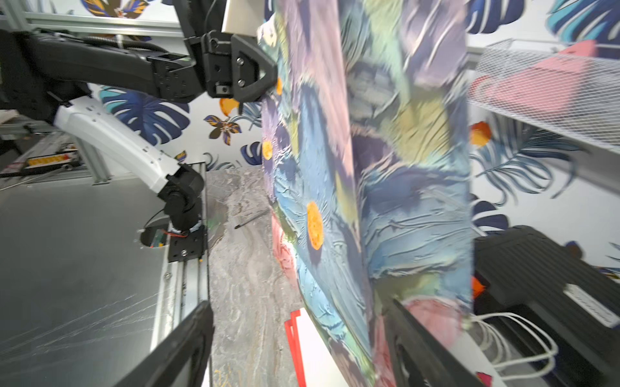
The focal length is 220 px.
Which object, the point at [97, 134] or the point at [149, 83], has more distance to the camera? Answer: point at [97, 134]
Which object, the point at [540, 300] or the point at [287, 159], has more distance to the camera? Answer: point at [540, 300]
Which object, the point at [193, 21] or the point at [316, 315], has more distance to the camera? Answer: point at [193, 21]
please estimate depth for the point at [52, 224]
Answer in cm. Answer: 52.9
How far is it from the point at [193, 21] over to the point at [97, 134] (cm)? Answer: 26.6
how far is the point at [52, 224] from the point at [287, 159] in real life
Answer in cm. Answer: 68.5
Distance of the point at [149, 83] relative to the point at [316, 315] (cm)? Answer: 38.4
